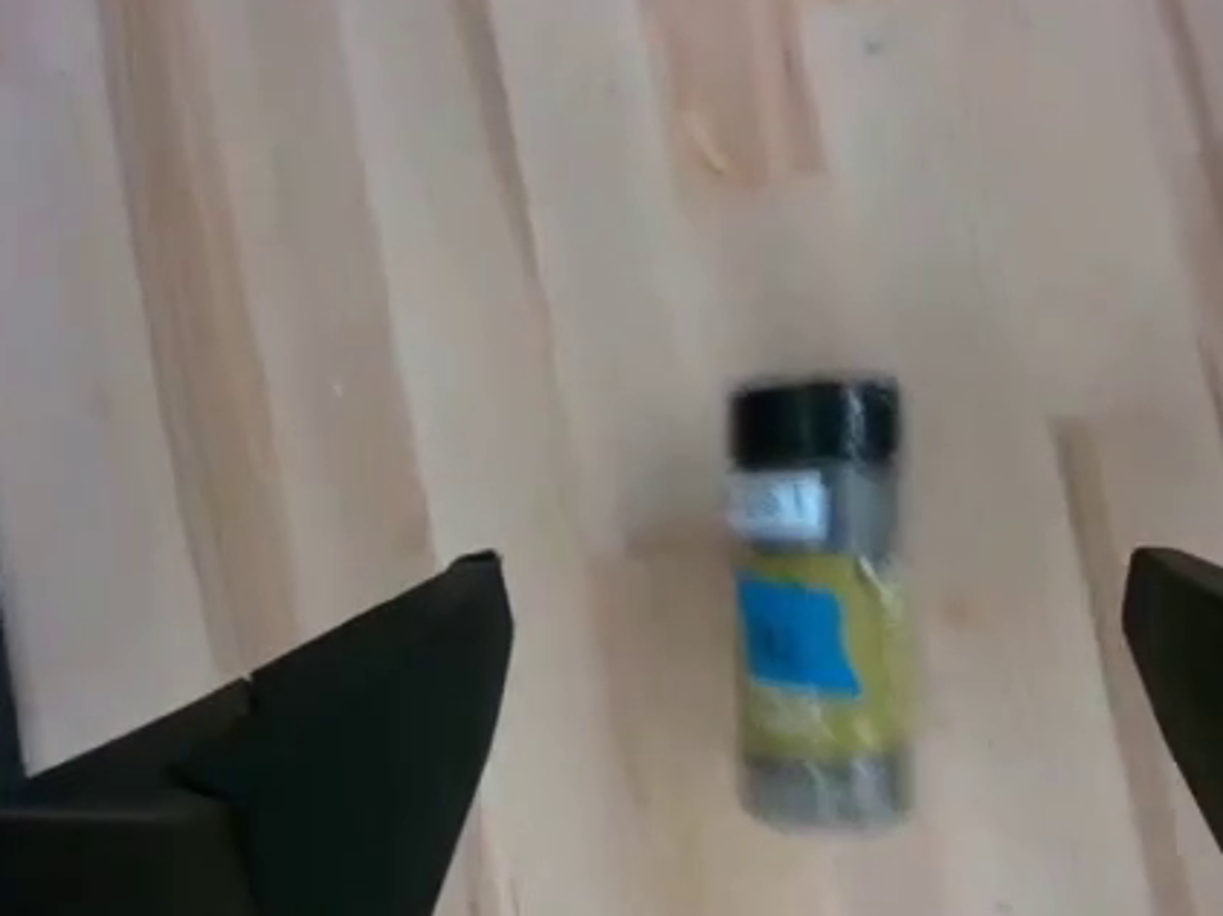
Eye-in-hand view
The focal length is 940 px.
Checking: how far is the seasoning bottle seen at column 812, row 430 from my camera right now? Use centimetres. 21.8cm.
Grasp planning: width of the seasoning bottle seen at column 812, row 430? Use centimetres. 3.7cm.
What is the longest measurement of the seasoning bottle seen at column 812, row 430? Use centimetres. 10.3cm.
